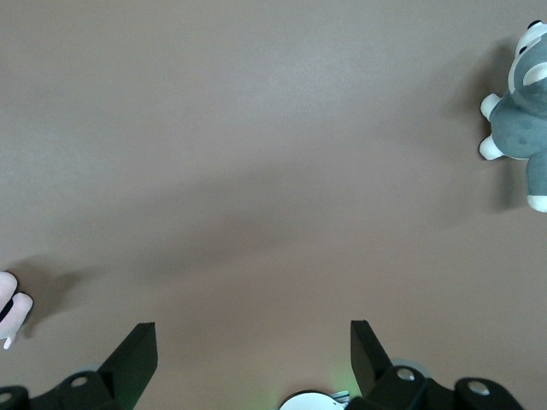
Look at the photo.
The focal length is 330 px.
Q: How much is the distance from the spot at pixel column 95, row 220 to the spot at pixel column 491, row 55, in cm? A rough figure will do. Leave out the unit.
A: 76
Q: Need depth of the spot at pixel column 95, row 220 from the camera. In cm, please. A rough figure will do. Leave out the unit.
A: 61
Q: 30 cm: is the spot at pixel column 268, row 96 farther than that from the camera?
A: Yep.
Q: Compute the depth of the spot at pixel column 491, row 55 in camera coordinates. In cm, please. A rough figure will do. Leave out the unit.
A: 56
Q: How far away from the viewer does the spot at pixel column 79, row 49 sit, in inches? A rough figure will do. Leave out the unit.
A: 21
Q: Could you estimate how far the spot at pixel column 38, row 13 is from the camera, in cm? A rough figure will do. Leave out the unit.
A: 52
